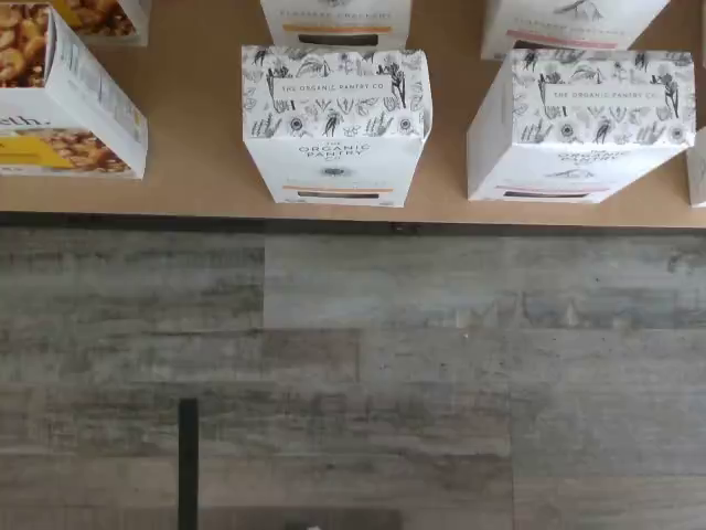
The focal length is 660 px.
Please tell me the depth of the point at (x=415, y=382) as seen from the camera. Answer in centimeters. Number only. 66.2
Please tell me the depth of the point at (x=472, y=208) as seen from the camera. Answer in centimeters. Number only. 61.3
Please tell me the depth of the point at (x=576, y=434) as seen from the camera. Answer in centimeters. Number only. 65.5
